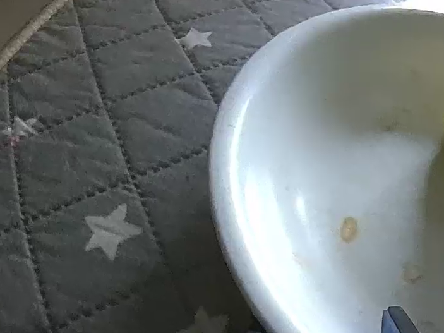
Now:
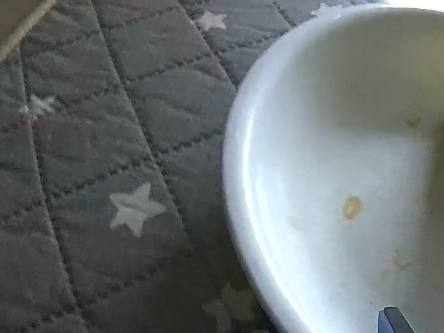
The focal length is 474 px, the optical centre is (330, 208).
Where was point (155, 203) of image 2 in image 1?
[130, 225]
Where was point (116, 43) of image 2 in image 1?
[100, 64]
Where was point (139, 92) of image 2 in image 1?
[121, 112]
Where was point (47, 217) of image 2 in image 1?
[25, 239]
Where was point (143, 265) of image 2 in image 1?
[116, 289]
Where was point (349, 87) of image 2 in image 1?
[329, 103]
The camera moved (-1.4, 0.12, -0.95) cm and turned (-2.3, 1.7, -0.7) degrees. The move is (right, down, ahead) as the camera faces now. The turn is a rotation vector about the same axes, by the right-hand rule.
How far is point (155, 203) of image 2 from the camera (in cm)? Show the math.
Match in image 1: (130, 225)
Lens distortion: too large to triangulate
Depth ≈ 19.2 cm
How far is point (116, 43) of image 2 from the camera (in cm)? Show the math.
Match in image 1: (100, 64)
Lens distortion: too large to triangulate
Depth ≈ 23.9 cm
